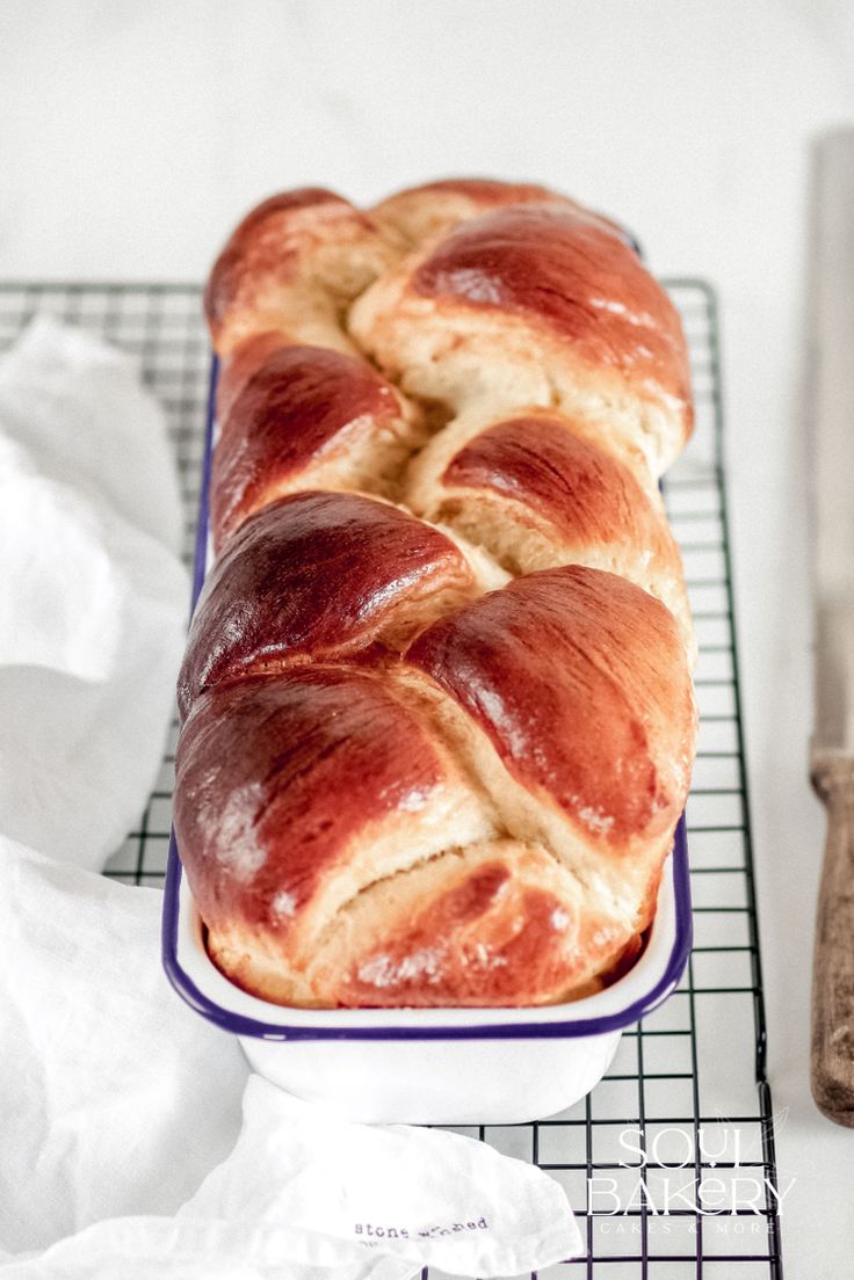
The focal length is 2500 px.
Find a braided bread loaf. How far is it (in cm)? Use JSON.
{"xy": [438, 603], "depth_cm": 64.4}
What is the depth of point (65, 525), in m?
0.79
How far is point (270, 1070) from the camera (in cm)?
64.0
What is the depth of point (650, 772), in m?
0.61
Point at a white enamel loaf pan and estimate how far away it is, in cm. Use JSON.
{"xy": [429, 1041], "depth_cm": 59.5}
